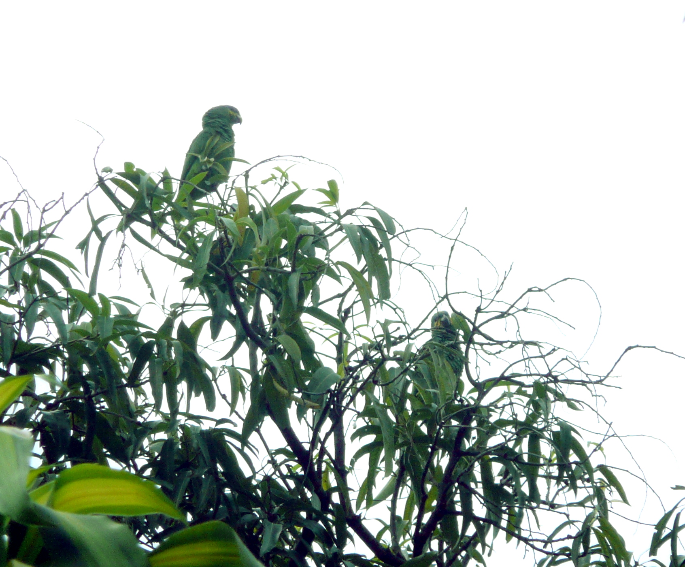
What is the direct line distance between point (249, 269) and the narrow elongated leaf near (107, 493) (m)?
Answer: 0.80
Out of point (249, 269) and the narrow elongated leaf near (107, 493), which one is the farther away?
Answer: point (249, 269)
